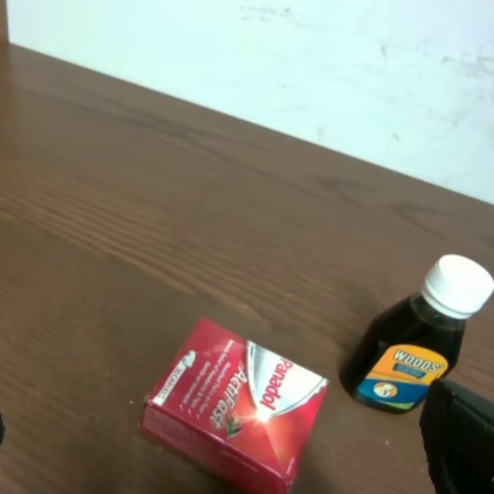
Does the width of the bottle exceed 2cm?
Answer:
yes
Give me the range from the camera to the white cap.
Answer:
Estimated at 23.1cm.
What distance is the red box from the camera at?
Answer:
Estimated at 24.1cm.
